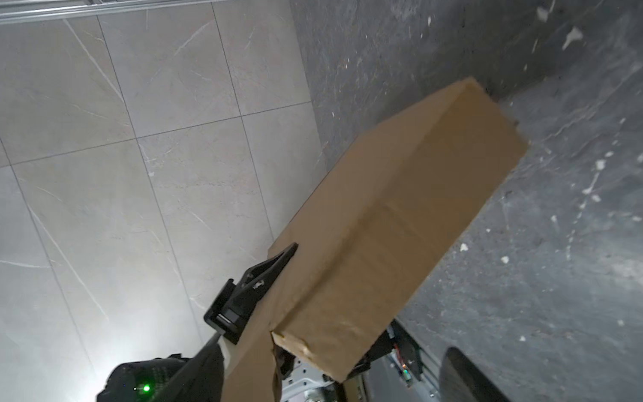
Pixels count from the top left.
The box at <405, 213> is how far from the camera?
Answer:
About 6 inches.
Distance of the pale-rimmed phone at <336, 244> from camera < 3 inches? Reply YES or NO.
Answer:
Pale-rimmed phone not found.
